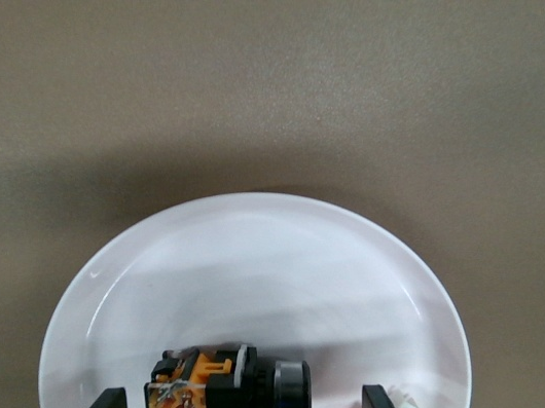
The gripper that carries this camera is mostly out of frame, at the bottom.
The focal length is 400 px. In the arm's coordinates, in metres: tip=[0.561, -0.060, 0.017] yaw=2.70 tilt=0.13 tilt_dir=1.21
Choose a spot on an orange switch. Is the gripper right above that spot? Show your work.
Orange switch: pixel (228, 402)
Spot straight below the gripper: (244, 393)
Error right in the picture ≈ -0.005 m
Error up in the picture ≈ 0.000 m
Picture right, in the arm's axes = (cos(yaw), sin(yaw)) = (cos(2.70), sin(2.70)) = (-0.904, 0.427)
Picture up, in the arm's axes = (-sin(yaw), cos(yaw)) = (-0.427, -0.904)
Move = error right × picture right + error up × picture up = -0.005 × (-0.904, 0.427) + 0.000 × (-0.427, -0.904) = (0.005, -0.002) m
Target = tip + move = (0.561, -0.060) + (0.005, -0.002) = (0.566, -0.062) m
Distance to move = √(0.005² + (-0.002)²) = 0.005 m
Lined up (within 0.02 m)? 0.005 < 0.02, so yes
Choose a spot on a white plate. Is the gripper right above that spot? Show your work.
White plate: pixel (249, 258)
Spot straight below the gripper: (244, 393)
Error right in the picture ≈ 0.003 m
Error up in the picture ≈ 0.052 m
Picture right, in the arm's axes = (cos(yaw), sin(yaw)) = (cos(2.70), sin(2.70)) = (-0.904, 0.427)
Picture up, in the arm's axes = (-sin(yaw), cos(yaw)) = (-0.427, -0.904)
Move = error right × picture right + error up × picture up = 0.003 × (-0.904, 0.427) + 0.052 × (-0.427, -0.904) = (-0.025, -0.046) m
Target = tip + move = (0.561, -0.060) + (-0.025, -0.046) = (0.536, -0.106) m
Distance to move = √((-0.025)² + (-0.046)²) = 0.052 m
Lined up (within 0.02 m)? 0.052 ≥ 0.02, so no
